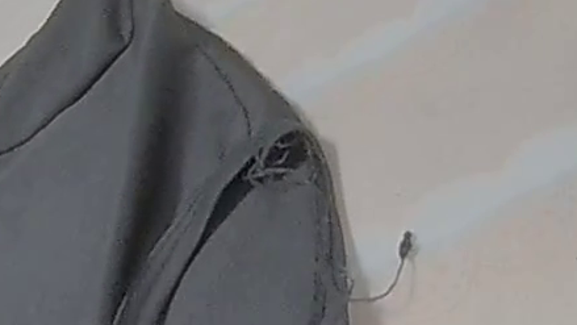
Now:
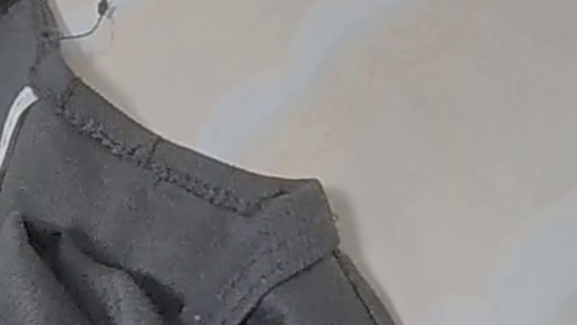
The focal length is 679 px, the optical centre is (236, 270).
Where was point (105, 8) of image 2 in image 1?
[408, 248]
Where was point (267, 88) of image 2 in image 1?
out of view
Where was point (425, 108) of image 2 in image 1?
out of view
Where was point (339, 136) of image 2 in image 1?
out of view
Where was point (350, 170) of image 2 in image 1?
out of view
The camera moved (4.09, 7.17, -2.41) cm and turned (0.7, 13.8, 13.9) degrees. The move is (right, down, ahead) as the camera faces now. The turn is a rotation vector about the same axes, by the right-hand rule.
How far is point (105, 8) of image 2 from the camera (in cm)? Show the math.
In image 1: (408, 248)
Lens distortion: too large to triangulate
Depth by eye ≈ 20.1 cm
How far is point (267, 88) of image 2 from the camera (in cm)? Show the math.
In image 1: out of view, so can't triangulate
Depth by eye ≈ 15.6 cm
